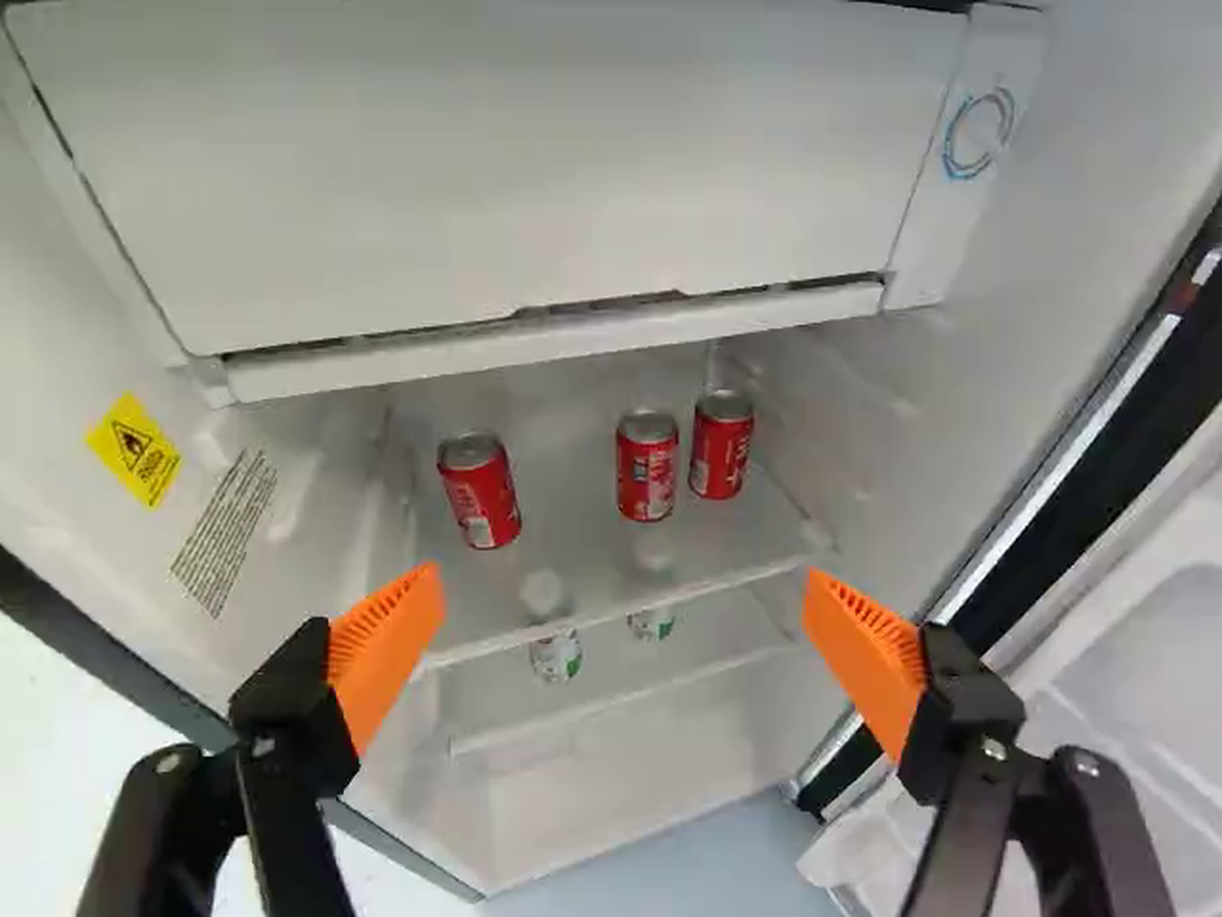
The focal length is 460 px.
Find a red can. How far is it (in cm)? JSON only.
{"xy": [472, 459], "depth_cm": 37.9}
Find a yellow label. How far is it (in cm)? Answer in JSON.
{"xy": [128, 440], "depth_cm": 14.8}
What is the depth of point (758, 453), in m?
0.53
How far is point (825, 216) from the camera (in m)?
0.22
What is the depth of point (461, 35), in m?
0.14
